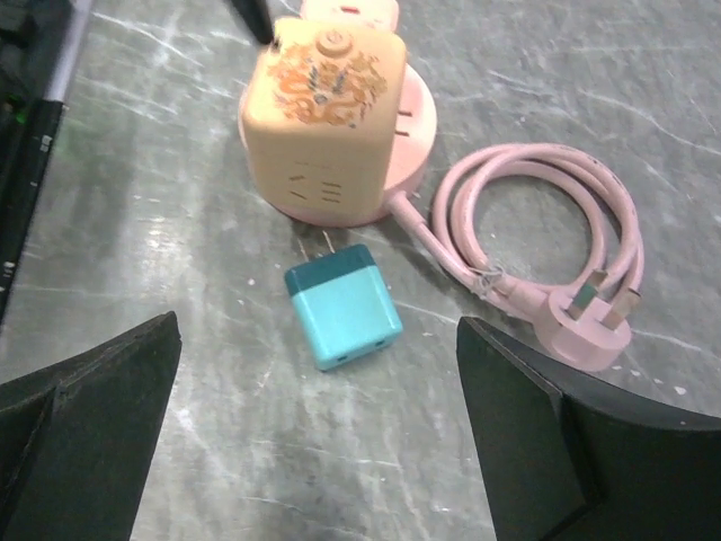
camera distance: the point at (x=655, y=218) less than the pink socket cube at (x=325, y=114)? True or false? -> false
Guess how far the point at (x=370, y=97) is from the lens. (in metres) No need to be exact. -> approximately 0.18 metres
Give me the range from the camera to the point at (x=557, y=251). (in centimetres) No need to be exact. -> approximately 26 centimetres
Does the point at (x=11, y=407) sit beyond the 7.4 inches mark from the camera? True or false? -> false
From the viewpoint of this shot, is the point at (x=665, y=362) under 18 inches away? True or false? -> true
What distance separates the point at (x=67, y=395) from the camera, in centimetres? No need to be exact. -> approximately 9 centimetres
